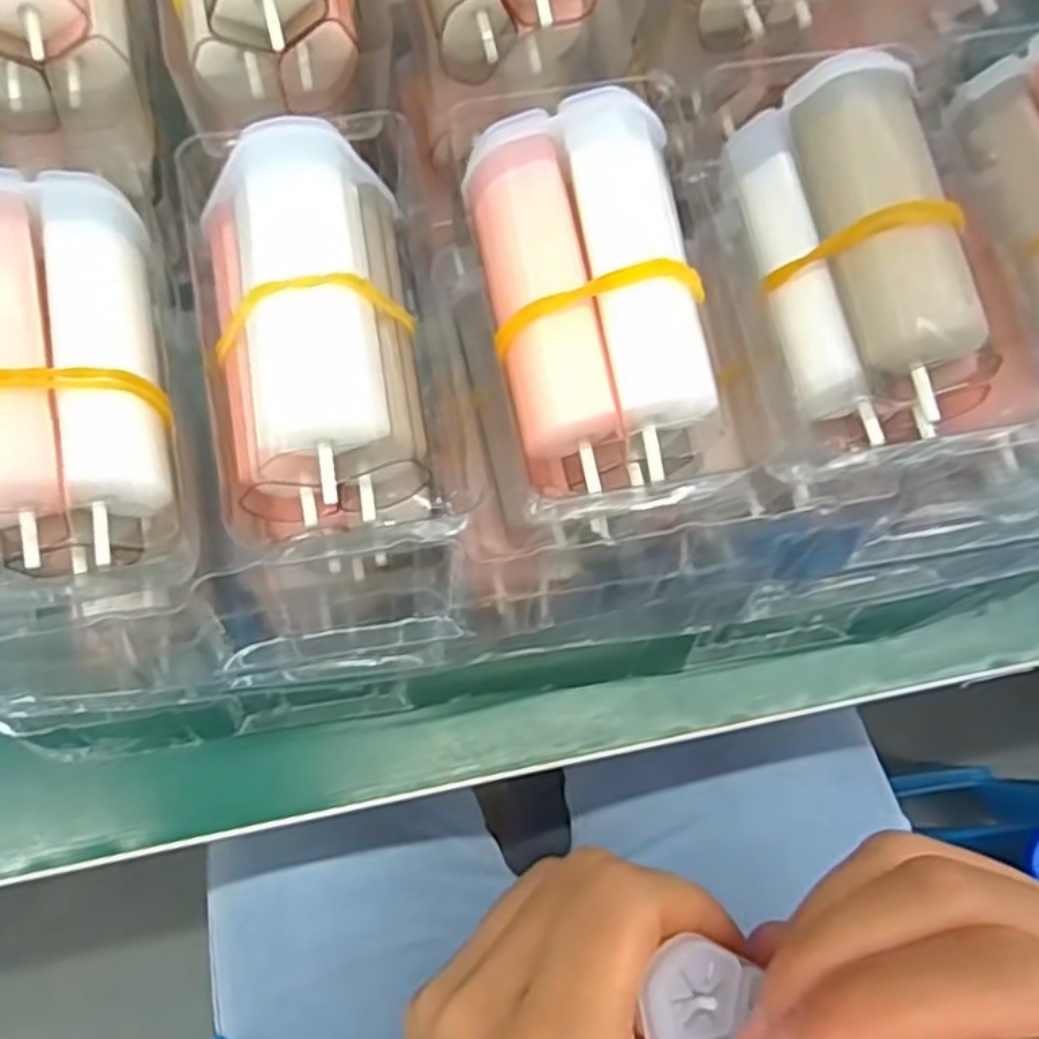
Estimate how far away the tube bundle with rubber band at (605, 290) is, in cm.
15.3
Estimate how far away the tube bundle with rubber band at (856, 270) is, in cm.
15.8
